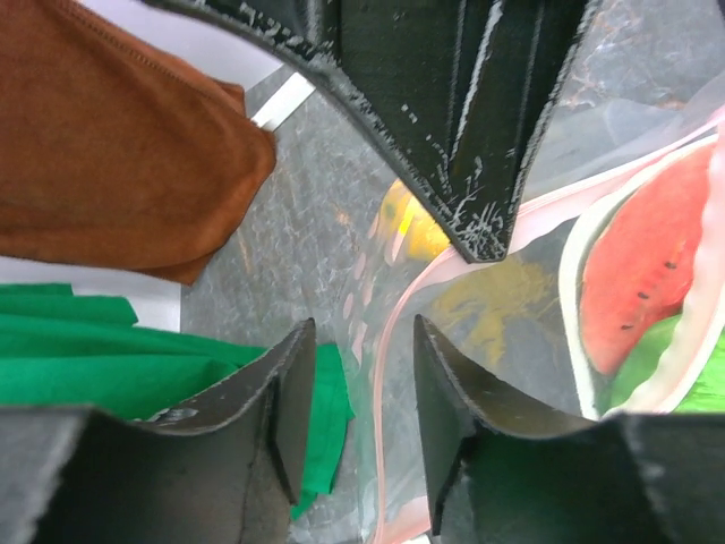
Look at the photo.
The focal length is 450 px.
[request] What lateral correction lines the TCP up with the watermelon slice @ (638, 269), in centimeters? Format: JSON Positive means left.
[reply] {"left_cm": -14.9}
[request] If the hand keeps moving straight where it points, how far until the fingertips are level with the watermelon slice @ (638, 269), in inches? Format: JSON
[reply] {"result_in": 2.9}
